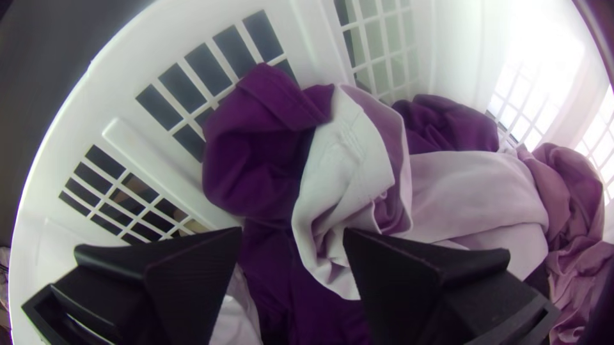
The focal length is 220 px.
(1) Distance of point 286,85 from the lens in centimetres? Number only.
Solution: 12.2
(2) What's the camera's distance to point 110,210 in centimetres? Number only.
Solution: 14.7
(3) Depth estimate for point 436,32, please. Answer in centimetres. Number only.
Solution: 14.8
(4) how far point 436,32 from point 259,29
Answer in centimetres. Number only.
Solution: 17.6
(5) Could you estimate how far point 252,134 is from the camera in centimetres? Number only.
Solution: 13.7
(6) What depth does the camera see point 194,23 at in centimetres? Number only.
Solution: 9.5
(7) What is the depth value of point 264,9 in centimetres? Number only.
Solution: 10.5
